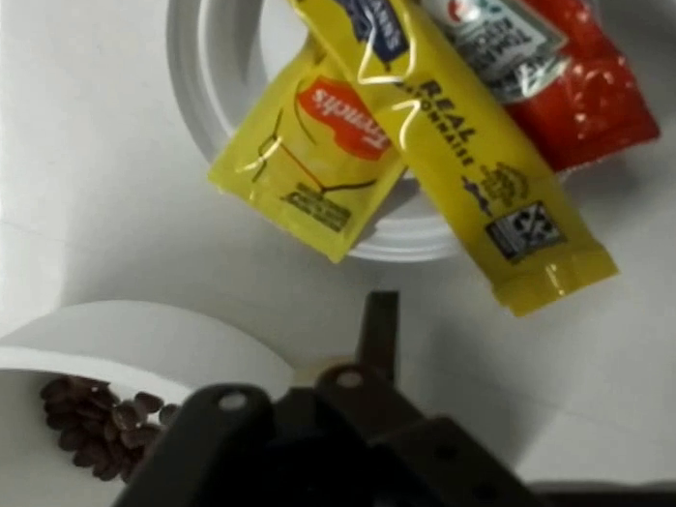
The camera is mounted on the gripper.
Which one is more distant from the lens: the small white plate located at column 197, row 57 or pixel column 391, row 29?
the small white plate located at column 197, row 57
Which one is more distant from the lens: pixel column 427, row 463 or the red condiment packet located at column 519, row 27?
the red condiment packet located at column 519, row 27
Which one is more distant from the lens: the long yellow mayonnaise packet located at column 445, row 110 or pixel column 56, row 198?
pixel column 56, row 198
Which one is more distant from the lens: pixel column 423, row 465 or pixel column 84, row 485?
pixel column 84, row 485
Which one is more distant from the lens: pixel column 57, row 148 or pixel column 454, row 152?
pixel column 57, row 148
